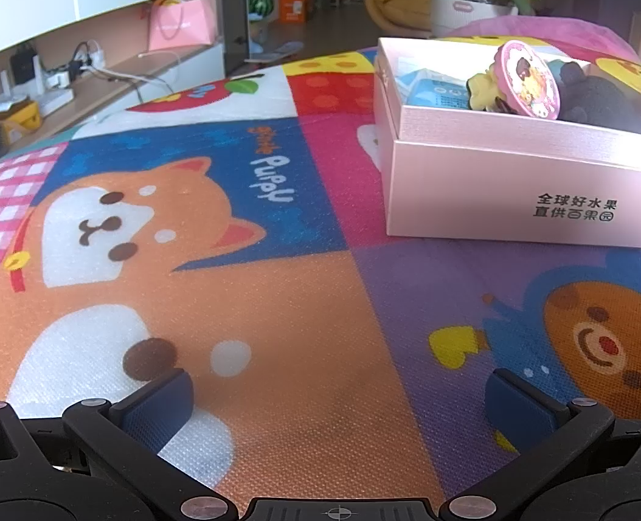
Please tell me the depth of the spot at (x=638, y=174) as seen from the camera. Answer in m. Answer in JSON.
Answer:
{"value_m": 0.184}
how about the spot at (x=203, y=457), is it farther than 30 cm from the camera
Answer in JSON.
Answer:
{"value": false}
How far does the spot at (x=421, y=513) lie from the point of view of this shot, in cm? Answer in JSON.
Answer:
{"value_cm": 5.9}
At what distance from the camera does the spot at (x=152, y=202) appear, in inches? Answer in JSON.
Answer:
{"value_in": 10.2}
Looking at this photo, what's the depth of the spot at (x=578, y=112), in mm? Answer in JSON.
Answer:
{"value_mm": 245}
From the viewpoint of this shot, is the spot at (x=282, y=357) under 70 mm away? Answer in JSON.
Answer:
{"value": false}
